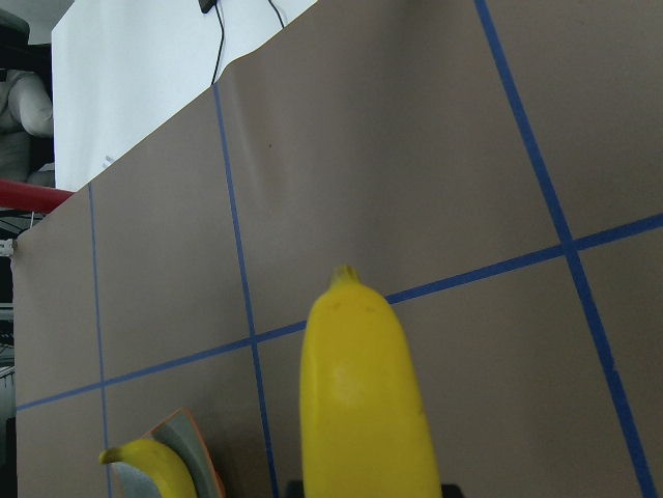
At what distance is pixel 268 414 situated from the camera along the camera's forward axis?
604 millimetres

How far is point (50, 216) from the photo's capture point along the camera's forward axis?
3.493ft

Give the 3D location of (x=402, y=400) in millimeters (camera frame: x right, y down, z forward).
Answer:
(21, 45, 141)

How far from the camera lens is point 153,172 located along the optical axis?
0.822 metres

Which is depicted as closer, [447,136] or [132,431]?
[447,136]

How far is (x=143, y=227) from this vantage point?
32.55 inches

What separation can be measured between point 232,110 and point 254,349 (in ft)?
1.140

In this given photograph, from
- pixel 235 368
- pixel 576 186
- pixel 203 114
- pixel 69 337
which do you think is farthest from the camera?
pixel 69 337

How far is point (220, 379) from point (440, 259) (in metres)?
0.366

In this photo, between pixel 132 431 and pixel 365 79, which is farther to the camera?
pixel 132 431

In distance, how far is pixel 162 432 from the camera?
643 mm

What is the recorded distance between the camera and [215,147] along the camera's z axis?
0.723m

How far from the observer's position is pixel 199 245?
72.6 cm

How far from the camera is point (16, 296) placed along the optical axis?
114.0 cm

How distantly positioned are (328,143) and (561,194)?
278 mm

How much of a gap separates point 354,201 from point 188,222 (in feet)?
1.048

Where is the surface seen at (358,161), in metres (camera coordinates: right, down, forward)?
(0.032, -0.100, 0.556)

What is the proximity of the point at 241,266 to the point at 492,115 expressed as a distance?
377mm

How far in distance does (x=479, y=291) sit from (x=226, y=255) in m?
0.372

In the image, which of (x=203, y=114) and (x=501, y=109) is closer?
(x=501, y=109)

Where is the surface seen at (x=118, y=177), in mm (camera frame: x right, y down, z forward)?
(-399, -130, 896)

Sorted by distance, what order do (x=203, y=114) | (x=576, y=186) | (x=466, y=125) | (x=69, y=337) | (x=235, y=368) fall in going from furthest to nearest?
(x=69, y=337) > (x=203, y=114) > (x=235, y=368) > (x=466, y=125) > (x=576, y=186)

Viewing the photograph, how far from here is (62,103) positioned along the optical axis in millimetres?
1340
